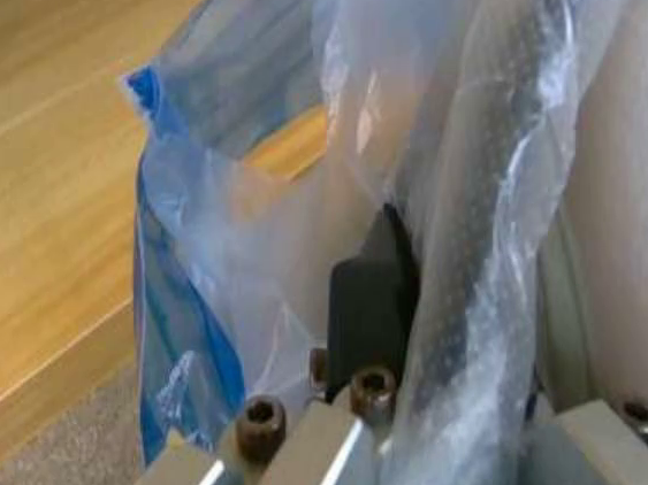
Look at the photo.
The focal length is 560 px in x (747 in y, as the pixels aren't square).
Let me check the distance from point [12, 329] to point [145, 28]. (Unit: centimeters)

around 18 centimeters

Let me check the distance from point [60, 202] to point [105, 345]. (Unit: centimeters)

around 7 centimeters

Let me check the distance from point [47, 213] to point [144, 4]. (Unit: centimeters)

around 14 centimeters

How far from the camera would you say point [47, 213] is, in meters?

around 0.36 meters

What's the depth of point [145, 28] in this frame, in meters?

around 0.41 meters

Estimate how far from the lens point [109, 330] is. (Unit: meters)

around 0.36 meters

